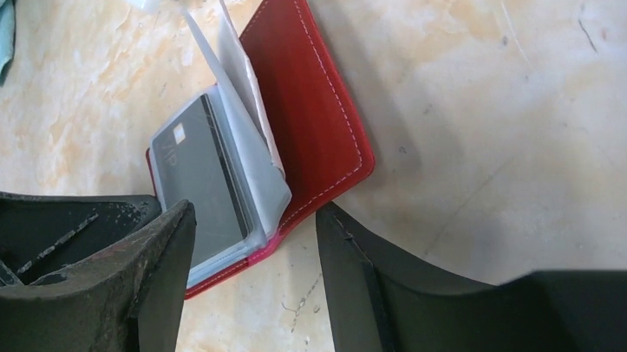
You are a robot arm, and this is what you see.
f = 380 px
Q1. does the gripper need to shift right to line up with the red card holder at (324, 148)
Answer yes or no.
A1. Yes.

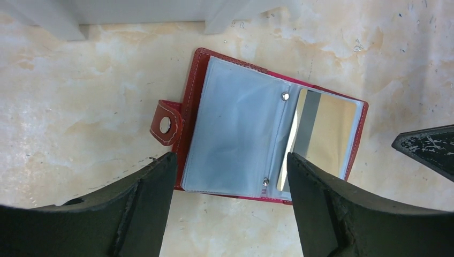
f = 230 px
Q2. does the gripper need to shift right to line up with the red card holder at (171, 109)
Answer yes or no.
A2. No.

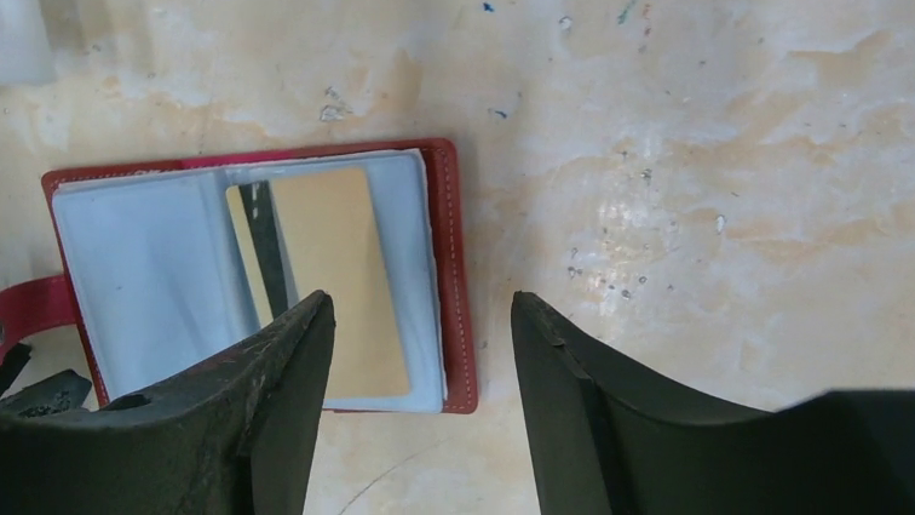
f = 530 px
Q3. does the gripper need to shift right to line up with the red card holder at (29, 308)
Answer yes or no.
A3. No.

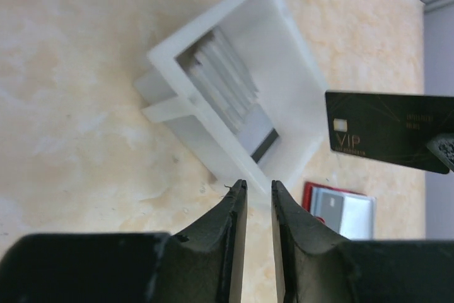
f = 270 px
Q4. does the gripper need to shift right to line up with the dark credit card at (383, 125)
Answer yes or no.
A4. Yes.

